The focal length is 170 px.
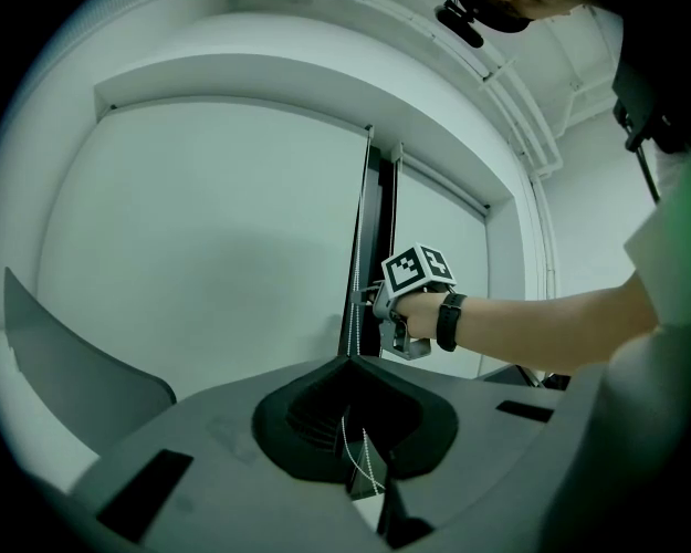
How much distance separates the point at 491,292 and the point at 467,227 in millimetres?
384

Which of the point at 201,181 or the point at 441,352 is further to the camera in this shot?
the point at 441,352

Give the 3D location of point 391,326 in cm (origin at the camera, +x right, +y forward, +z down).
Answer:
(7.2, 25.0, 7.9)

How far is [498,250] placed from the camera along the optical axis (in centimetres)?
73.1

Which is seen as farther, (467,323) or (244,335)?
(244,335)

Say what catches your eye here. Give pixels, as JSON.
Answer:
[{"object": "bead chain", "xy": [356, 273]}]

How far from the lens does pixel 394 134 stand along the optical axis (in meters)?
0.522

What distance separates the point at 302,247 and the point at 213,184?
0.284m

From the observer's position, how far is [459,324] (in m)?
0.170

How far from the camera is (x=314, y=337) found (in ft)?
1.259

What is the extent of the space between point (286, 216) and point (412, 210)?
467mm

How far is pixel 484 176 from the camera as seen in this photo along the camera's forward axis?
59.0cm

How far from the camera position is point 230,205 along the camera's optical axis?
33.6 centimetres

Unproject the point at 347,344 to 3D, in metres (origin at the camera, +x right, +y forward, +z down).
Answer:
(0.007, 0.498, 0.211)

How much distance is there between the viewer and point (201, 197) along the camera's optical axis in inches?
12.23

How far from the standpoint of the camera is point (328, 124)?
446 mm

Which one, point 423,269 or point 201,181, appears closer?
point 423,269

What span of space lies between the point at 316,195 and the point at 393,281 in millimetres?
319
